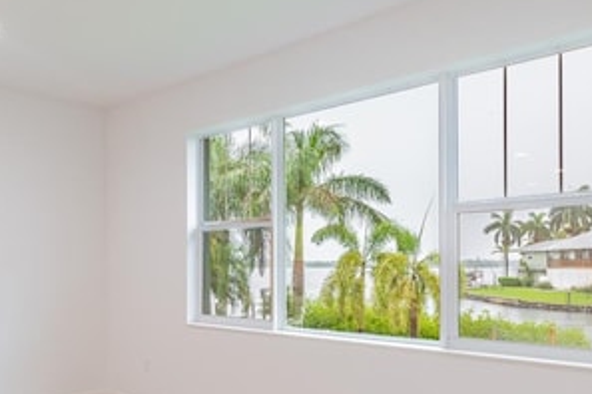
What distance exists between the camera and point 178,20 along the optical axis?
3.52m

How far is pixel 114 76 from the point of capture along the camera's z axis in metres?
4.55

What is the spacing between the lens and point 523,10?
2.83 meters

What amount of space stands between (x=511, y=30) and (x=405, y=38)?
606 millimetres

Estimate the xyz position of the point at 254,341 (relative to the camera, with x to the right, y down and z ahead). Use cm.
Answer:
(-28, 100, 393)

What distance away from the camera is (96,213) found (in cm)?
535

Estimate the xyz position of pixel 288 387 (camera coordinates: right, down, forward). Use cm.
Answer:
(-5, 123, 367)

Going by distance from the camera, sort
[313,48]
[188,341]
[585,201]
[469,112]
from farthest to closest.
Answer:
1. [188,341]
2. [313,48]
3. [469,112]
4. [585,201]

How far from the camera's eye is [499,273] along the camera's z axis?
2931mm

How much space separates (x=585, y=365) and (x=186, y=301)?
9.59 ft

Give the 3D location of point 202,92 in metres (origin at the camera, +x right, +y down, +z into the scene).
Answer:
(-0.70, -0.77, 4.56)

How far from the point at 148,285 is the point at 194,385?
0.98m

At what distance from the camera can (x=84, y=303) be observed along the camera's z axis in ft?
17.0

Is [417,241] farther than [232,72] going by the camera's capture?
No

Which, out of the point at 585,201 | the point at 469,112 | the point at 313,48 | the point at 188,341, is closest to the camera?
the point at 585,201

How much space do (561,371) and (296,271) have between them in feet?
6.19

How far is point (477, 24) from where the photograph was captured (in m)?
2.99

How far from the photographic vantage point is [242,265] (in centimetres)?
435

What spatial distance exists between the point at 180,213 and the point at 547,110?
2819 mm

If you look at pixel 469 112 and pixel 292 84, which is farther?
pixel 292 84

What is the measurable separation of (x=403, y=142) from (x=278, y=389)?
1762mm

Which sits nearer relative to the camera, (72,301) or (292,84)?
(292,84)

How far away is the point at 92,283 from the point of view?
5.26 meters
